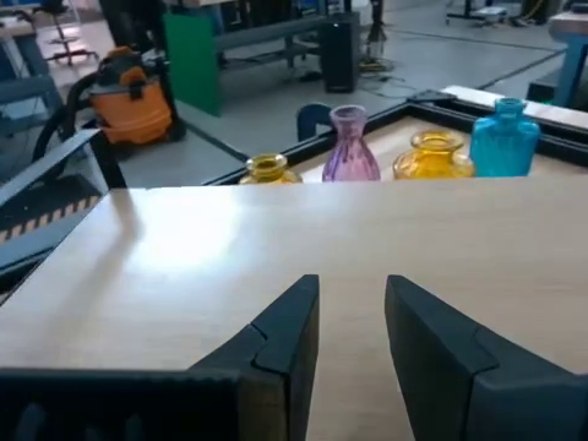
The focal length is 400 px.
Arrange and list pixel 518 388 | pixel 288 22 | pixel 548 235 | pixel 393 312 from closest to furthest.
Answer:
1. pixel 518 388
2. pixel 393 312
3. pixel 548 235
4. pixel 288 22

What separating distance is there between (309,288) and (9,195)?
0.396 ft

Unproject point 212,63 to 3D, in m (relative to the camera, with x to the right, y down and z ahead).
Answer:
(-0.640, -1.247, 3.196)

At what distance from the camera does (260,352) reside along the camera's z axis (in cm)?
6.4

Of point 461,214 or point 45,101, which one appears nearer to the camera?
point 461,214

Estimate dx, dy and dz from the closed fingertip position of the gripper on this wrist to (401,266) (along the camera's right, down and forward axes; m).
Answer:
(0.022, -0.003, 0.036)

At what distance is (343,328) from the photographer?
4.88 inches

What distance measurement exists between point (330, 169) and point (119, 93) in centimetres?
262.6

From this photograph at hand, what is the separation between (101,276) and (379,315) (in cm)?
10.7

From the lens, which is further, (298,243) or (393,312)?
(298,243)

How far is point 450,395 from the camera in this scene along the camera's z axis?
0.065 metres

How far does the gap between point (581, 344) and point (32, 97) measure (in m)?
3.260

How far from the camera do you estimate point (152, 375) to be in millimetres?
36

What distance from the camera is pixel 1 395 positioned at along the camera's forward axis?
3.5 cm

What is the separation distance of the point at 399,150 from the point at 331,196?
39.7 cm

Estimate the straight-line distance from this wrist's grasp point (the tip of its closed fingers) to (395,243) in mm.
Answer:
54

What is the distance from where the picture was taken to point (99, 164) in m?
0.205

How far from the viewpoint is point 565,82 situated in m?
1.342

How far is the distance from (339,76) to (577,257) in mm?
3601

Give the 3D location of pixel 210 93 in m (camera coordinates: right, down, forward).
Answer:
(-0.691, -1.053, 3.354)

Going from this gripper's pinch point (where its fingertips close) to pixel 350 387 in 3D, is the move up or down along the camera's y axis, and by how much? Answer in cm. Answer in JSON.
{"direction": "down", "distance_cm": 2.6}

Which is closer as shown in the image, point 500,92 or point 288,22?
point 500,92

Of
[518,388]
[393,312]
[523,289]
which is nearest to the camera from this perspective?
[518,388]

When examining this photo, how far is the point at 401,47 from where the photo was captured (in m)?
4.542

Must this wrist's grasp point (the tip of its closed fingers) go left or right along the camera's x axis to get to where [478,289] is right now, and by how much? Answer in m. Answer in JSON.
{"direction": "right", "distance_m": 0.045}

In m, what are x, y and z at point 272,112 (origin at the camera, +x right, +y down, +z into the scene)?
(-0.168, -0.877, 3.241)

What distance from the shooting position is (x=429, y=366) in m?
0.073
